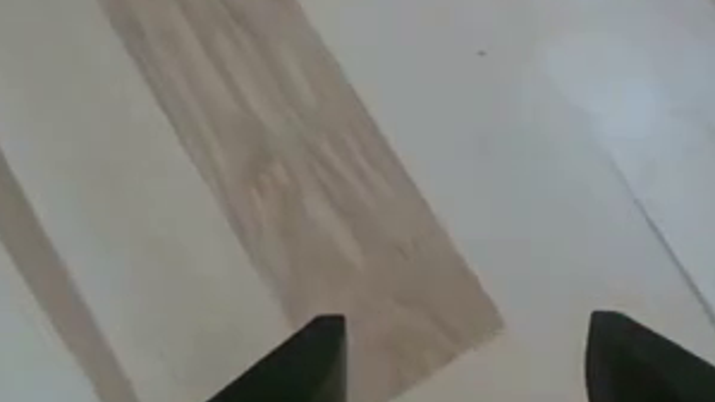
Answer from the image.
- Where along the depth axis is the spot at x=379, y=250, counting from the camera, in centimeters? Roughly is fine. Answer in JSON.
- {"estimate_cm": 20}
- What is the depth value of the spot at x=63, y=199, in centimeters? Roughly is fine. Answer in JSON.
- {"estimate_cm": 22}
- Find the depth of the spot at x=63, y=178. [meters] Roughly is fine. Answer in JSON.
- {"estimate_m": 0.22}
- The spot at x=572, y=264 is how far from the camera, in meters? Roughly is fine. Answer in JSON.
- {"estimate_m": 0.19}
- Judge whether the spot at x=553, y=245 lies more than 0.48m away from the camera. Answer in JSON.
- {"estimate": false}
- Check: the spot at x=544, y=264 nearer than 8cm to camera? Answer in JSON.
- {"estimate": false}
